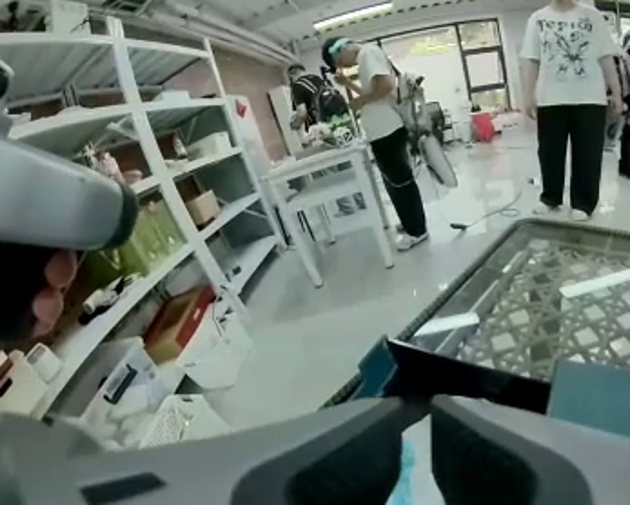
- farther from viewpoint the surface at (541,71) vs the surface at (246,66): the surface at (246,66)
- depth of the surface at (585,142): 3.3 feet
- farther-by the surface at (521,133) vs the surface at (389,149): 7.6 feet
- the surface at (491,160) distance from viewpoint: 9.8 feet
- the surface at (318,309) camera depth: 5.4 feet
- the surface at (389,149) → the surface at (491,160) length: 7.9 feet
